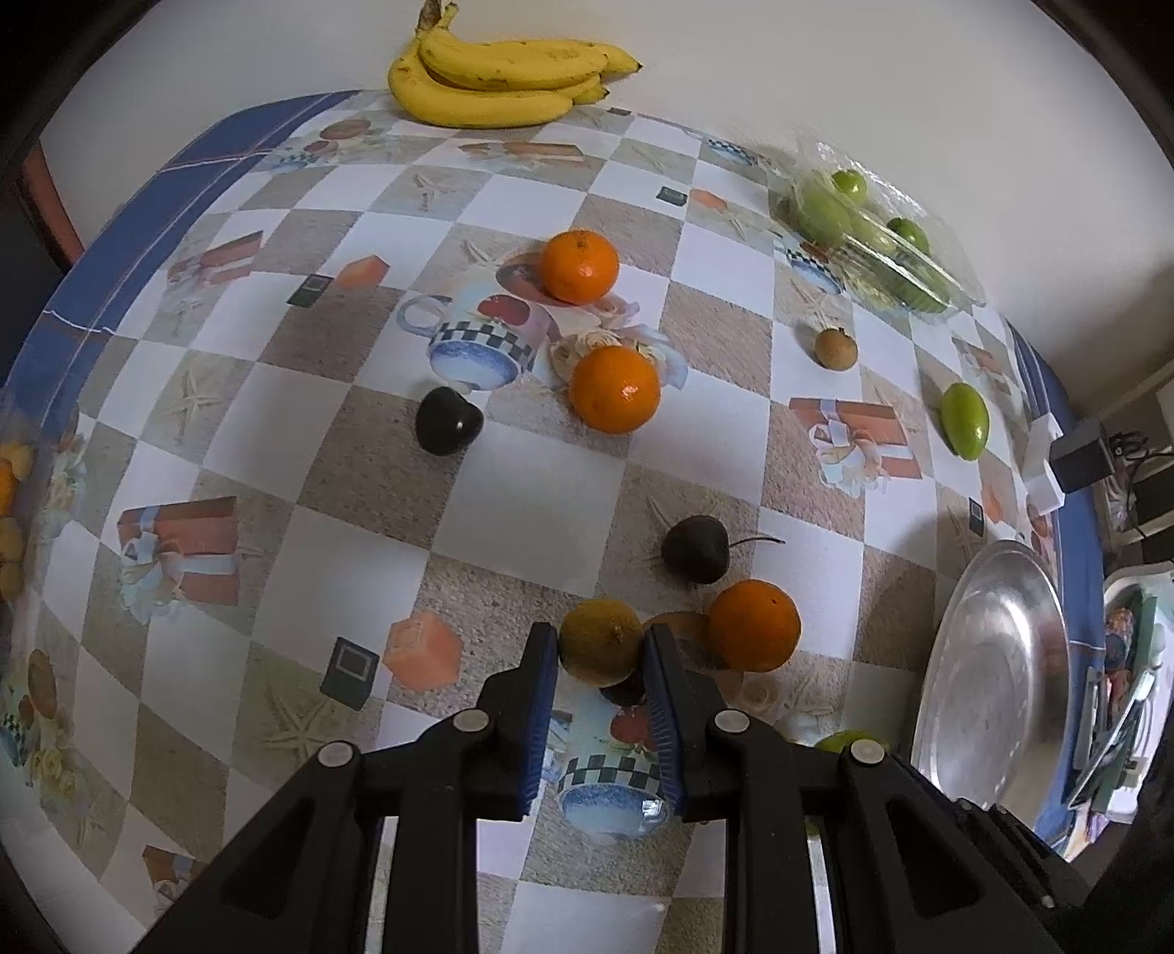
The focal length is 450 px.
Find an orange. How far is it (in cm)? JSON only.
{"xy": [613, 392], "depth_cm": 17.1}
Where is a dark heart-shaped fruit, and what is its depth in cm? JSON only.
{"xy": [450, 422], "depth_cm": 16.7}
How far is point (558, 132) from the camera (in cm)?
27.4
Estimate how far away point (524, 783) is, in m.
0.07
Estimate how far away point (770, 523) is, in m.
0.20
